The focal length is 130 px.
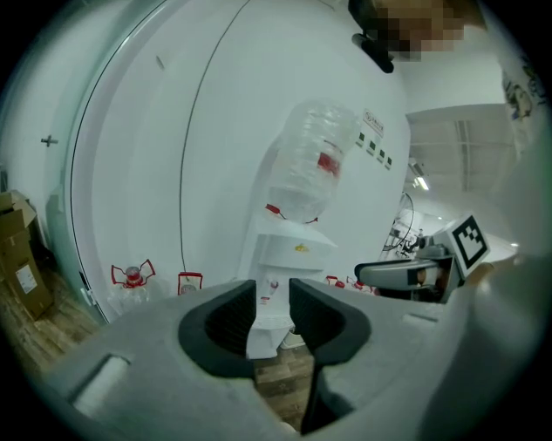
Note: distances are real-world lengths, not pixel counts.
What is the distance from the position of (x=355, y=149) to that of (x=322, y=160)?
57.7 cm

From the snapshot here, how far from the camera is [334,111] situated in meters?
0.342

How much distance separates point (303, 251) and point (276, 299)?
0.245m

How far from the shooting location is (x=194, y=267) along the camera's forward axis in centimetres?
57.9

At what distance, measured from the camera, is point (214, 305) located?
0.207ft

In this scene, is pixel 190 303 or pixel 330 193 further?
pixel 330 193

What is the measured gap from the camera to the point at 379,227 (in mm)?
1014

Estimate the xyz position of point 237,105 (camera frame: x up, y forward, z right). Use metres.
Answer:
(0.505, 0.453, -0.169)

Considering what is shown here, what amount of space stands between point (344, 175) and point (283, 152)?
528 mm

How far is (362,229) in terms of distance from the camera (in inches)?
36.07

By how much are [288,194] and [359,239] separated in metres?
0.842

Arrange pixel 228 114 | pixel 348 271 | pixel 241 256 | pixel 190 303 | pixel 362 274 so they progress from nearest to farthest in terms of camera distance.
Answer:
1. pixel 190 303
2. pixel 362 274
3. pixel 228 114
4. pixel 241 256
5. pixel 348 271

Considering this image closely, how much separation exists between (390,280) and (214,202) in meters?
0.602

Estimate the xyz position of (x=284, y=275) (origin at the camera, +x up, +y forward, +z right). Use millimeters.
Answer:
(-200, 454, 31)

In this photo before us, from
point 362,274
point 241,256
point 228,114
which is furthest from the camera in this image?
point 241,256

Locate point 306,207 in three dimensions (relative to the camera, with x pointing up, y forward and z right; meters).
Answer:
(0.043, 0.441, 0.104)

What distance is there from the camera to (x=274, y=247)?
0.379 m

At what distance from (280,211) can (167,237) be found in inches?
20.81

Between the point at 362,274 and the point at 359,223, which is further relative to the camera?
the point at 359,223

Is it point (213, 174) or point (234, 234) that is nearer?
point (213, 174)

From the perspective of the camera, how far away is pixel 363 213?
0.878 m

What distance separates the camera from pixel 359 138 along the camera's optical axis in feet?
2.309

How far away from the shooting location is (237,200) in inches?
22.44
